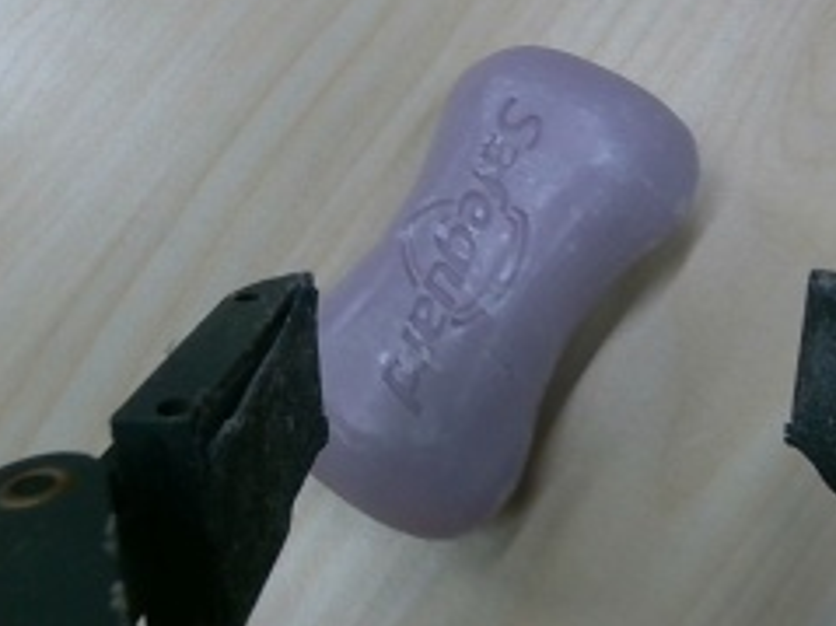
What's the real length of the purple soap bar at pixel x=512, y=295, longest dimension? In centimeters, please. 9.1cm.
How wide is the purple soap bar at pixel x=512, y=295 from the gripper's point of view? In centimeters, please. 3.8cm.
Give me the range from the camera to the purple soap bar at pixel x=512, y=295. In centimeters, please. 13.1cm.
